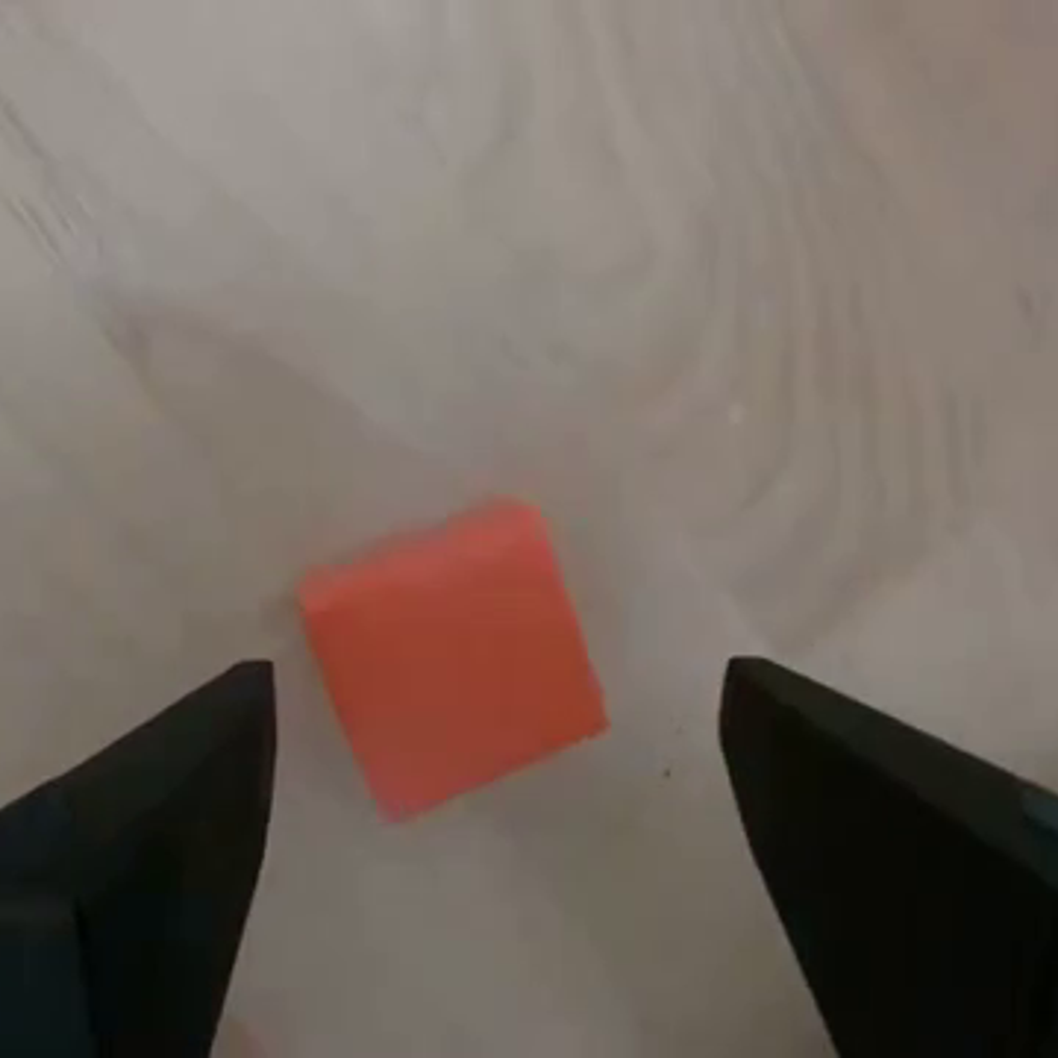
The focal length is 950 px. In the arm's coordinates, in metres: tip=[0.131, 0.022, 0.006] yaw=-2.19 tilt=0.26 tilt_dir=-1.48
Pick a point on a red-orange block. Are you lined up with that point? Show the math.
Red-orange block: at (442, 618)
Where the gripper would land: (482, 678)
Gap right in the picture ≈ -0.005 m
Gap up in the picture ≈ 0.007 m
Picture right, in the arm's axes = (cos(yaw), sin(yaw)) = (cos(-2.19), sin(-2.19)) = (-0.580, -0.814)
Picture up, in the arm's axes = (-sin(yaw), cos(yaw)) = (0.814, -0.580)
Move = gap right · picture right + gap up · picture up = -0.005 · (-0.580, -0.814) + 0.007 · (0.814, -0.580) = (0.009, 0.000) m
New position = tip + move = (0.131, 0.022) + (0.009, 0.000) = (0.140, 0.022) m
Length of the move = √(0.009² + 0.000²) = 0.009 m
Lined up (within 0.02 m)? 0.009 < 0.02, so yes
